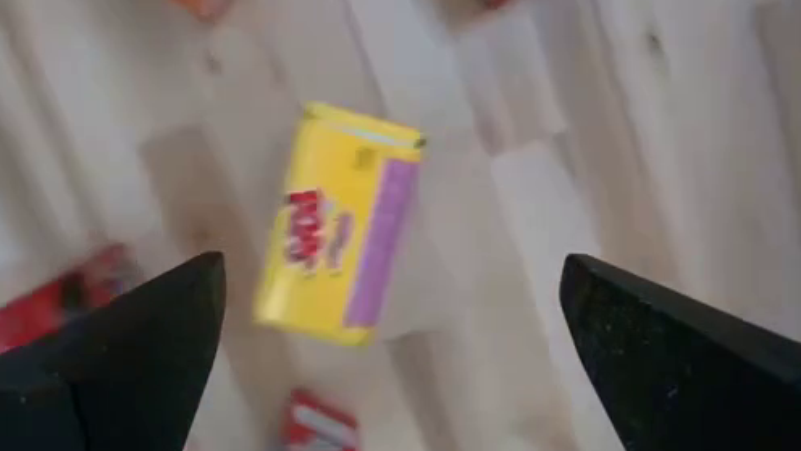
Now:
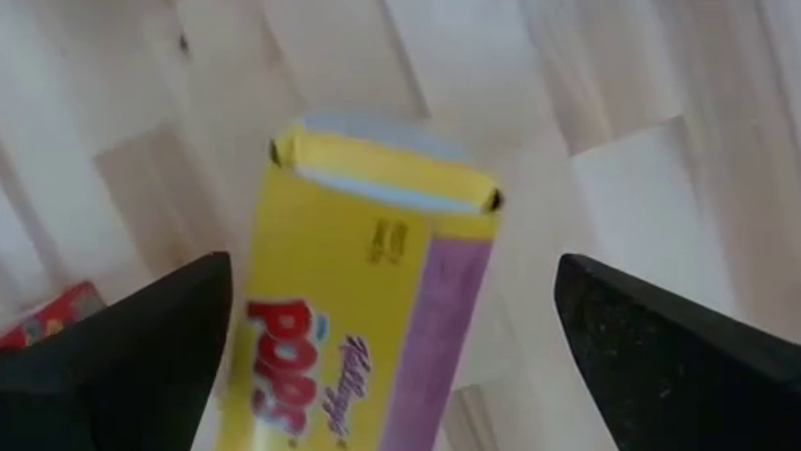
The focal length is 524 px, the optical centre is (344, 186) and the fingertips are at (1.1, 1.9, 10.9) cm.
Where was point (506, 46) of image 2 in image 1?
[444, 79]
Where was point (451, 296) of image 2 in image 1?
[397, 190]
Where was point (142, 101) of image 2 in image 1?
[179, 103]
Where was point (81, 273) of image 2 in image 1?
[121, 236]
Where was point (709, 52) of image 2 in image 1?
[579, 89]
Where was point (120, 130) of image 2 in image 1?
[159, 124]
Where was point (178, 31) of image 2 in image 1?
[209, 54]
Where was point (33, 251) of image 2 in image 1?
[81, 219]
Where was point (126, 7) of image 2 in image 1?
[173, 36]
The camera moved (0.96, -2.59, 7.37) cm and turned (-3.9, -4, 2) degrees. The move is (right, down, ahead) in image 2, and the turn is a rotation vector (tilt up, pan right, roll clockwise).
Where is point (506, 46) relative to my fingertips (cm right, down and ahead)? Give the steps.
Same point in image 1: (444, 79)
Lens distortion: small
Corrected for the turn = (444, 79) rotated by (3.9, 4, -2) degrees = (480, 35)
Parallax in x = 480 - 506 = -26 px
Pixels from centre = 480 - 344 = 136 px
Depth = (focal length × move right - pixels from centre × move ahead) / parallax = (524 × 0.96 - 136 × 7.37) / (-26) = (503.04 - 1002.32) / (-26) = -499.28 / (-26) = 19.2 cm
Right of the camera = (x - centre x) × depth / focal length = (506 - 344) × 19.2 / 524 = 5.9 cm
Down from the camera = (y - centre y) × depth / focal length = (46 - 186) × 19.2 / 524 = -5.1 cm
From the fingertips = (right, down, depth) - fingertips = (5.9, -5.1, 19.2) - (1.1, 1.9, 10.9) = (4.8, -7.0, 8.3) cm
Is that point where the fingertips would close? no
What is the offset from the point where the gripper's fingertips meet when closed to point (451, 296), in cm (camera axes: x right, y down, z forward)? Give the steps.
Same point in image 1: (397, 190)
Lens distortion: small
Corrected for the turn = (397, 190) rotated by (3.9, 4, -2) degrees = (434, 152)
Parallax in y = 152 - 296 = -144 px
Pixels from centre = 152 - 186 = -34 px
Depth = (focal length × move down - pixels from centre × move ahead) / parallax = (524 × (-2.59) - (-34) × 7.37) / (-144) = (-1357.16 - (-250.58)) / (-144) = -1106.58 / (-144) = 7.7 cm
Right of the camera = (x - centre x) × depth / focal length = (451 - 344) × 7.7 / 524 = 1.6 cm
Down from the camera = (y - centre y) × depth / focal length = (296 - 186) × 7.7 / 524 = 1.6 cm
From the fingertips = (right, down, depth) - fingertips = (1.6, 1.6, 7.7) - (1.1, 1.9, 10.9) = (0.5, -0.3, -3.2) cm
Is that point where the fingertips would close? maybe
